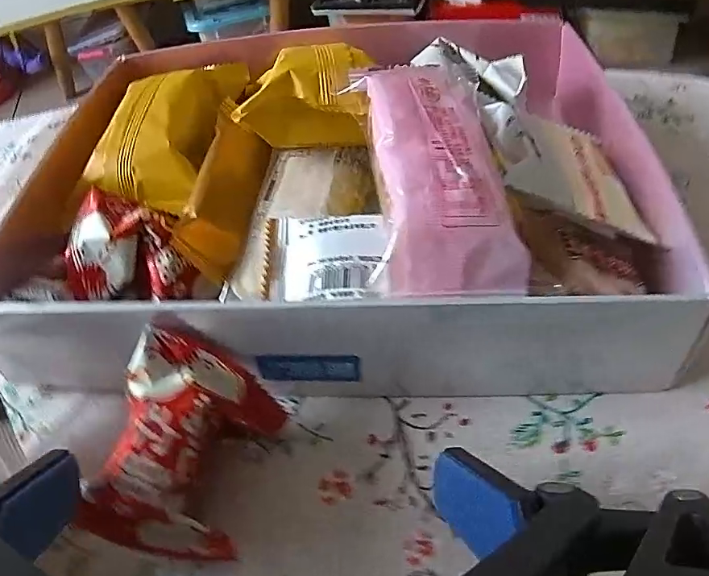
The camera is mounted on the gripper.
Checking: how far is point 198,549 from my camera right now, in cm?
15.0 cm
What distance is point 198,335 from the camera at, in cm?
17.1 cm
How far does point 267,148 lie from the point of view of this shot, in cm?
26.1 cm
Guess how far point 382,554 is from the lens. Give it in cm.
15.6 cm
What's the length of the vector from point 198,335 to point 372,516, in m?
0.073 m
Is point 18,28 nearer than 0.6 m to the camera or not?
no
